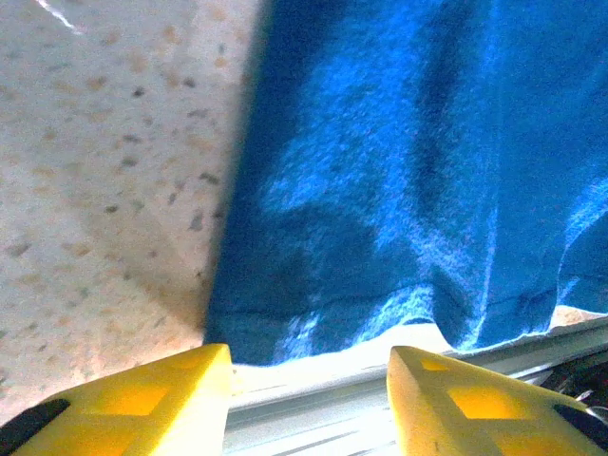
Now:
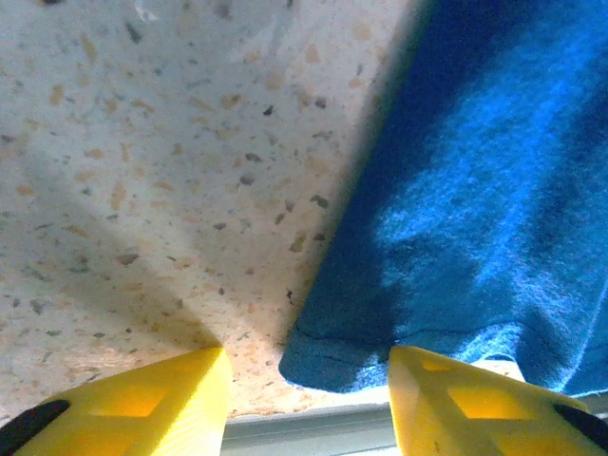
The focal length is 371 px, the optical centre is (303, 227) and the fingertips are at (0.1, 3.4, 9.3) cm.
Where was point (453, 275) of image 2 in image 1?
[352, 242]
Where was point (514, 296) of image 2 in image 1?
[418, 259]
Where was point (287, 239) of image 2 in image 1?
[184, 219]
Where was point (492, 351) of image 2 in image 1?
[411, 315]
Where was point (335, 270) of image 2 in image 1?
[238, 245]
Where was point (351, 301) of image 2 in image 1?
[258, 275]
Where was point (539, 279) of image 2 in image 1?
[431, 238]
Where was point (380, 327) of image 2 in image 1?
[291, 298]
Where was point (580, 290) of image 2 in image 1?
[465, 242]
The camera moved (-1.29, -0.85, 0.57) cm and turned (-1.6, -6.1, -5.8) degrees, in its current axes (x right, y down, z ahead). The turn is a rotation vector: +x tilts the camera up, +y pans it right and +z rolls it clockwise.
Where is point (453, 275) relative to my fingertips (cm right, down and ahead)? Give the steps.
Match in image 1: (352, 242)
Lens distortion: small
Corrected for the turn = (352, 242) rotated by (1.6, 6.1, 5.8) degrees = (391, 239)
Parallax in x = 391 - 453 = -62 px
Pixels from centre = 391 - 303 = 88 px
Depth = (focal length * move right - pixels from centre * move ahead) / parallax = (371 * (-1.29) - 88 * 0.57) / (-62) = (-478.59 - 50.16) / (-62) = -528.75 / (-62) = 8.5 cm
Right of the camera = (x - centre x) * depth / focal length = (453 - 303) * 8.5 / 371 = 3.4 cm
Down from the camera = (y - centre y) * depth / focal length = (275 - 227) * 8.5 / 371 = 1.1 cm
Offset = (right, down, depth) - fingertips = (3.4, 1.1, 8.5) - (0.1, 3.4, 9.3) = (3.3, -2.3, -0.8) cm
Between the fingers? no
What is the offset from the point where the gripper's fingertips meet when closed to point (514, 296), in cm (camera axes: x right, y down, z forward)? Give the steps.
Match in image 1: (418, 259)
Lens distortion: small
Corrected for the turn = (418, 259) rotated by (1.6, 6.1, 5.8) degrees = (459, 264)
Parallax in x = 459 - 514 = -55 px
Pixels from centre = 459 - 303 = 156 px
Depth = (focal length * move right - pixels from centre * move ahead) / parallax = (371 * (-1.29) - 156 * 0.57) / (-55) = (-478.59 - 88.92) / (-55) = -567.51 / (-55) = 10.3 cm
Right of the camera = (x - centre x) * depth / focal length = (514 - 303) * 10.3 / 371 = 5.9 cm
Down from the camera = (y - centre y) * depth / focal length = (296 - 227) * 10.3 / 371 = 1.9 cm
Offset = (right, down, depth) - fingertips = (5.9, 1.9, 10.3) - (0.1, 3.4, 9.3) = (5.8, -1.5, 1.0) cm
Between the fingers? no
